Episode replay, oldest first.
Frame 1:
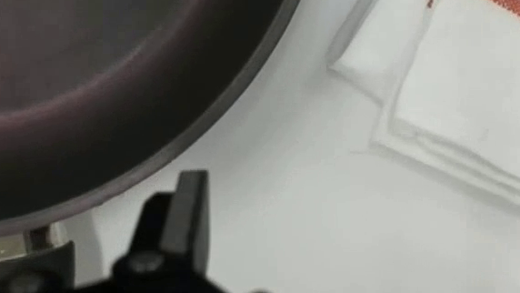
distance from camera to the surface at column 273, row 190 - 0.327 metres.
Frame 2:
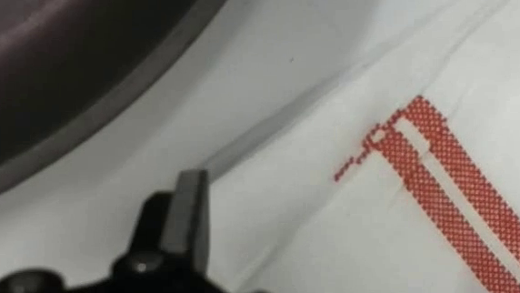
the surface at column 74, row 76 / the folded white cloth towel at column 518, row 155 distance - 0.153 metres.
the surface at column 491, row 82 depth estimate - 0.233 metres.
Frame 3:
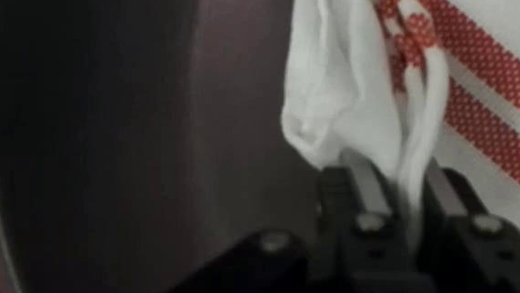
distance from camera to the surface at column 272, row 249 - 0.118 metres.
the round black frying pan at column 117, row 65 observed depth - 0.197 metres.
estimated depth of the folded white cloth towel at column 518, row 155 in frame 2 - 0.236 metres.
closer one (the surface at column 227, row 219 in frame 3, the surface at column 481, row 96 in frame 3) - The surface at column 481, row 96 in frame 3.
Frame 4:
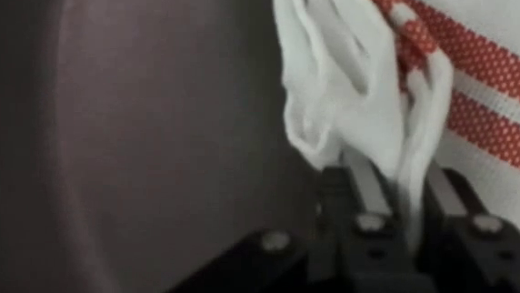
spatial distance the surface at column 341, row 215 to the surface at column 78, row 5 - 0.107 metres.
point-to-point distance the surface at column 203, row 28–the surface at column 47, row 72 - 0.048 metres.
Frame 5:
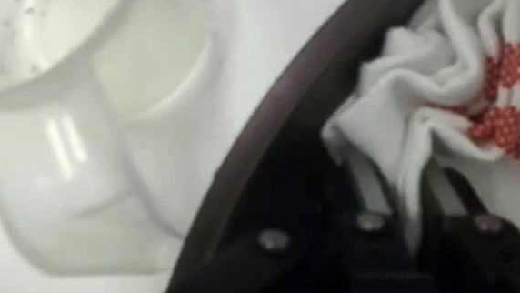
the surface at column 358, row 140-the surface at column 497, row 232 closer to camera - The surface at column 497, row 232.
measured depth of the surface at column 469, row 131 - 0.161 metres.
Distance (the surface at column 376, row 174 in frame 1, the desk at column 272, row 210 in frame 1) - 0.054 metres.
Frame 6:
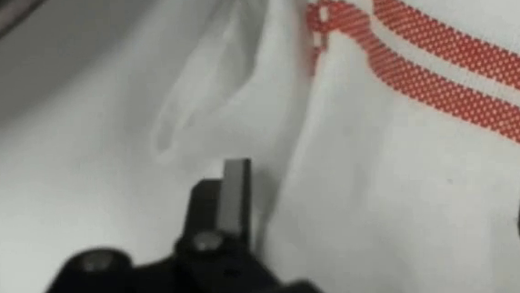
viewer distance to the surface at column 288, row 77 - 0.210 metres.
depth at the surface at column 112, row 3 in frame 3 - 0.190 metres.
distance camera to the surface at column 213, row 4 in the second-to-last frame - 0.219 metres.
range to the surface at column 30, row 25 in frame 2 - 0.212 metres.
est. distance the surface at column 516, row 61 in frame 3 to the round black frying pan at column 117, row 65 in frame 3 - 0.112 metres.
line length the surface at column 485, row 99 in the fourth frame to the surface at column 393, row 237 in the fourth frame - 0.068 metres.
